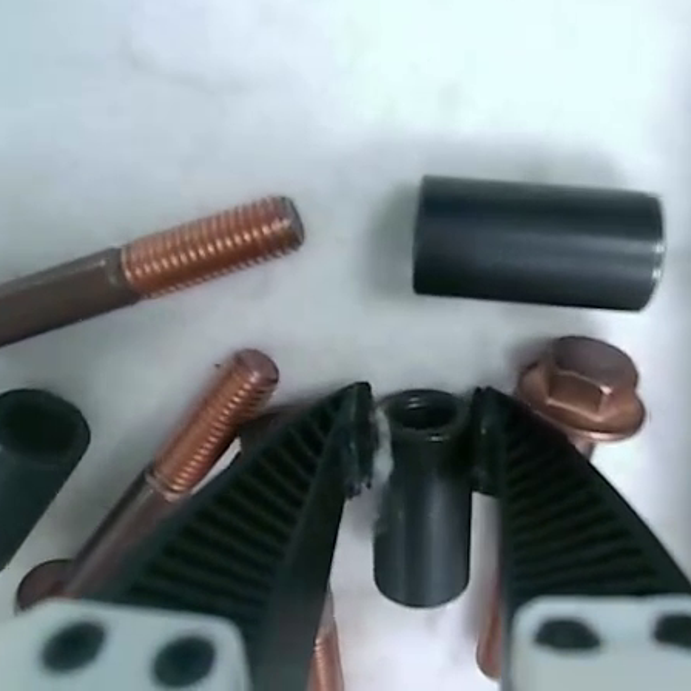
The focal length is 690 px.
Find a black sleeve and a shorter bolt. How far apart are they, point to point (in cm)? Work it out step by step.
Black sleeve: pixel (421, 523), depth ≈ 12.7 cm
Shorter bolt: pixel (210, 415), depth ≈ 12.7 cm
Difference across the image ≈ 4.3 cm
Depth difference = 12.7 - 12.7 = 0.0 cm
Total distance = sqrt(difference across the image^2 + depth difference^2) = sqrt(4.3^2 + 0.0^2) = 4.3 cm
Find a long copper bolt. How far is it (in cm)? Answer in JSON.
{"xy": [111, 281], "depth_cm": 11.4}
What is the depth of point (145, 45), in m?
0.11
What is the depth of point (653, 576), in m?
0.09
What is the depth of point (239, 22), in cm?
10.6
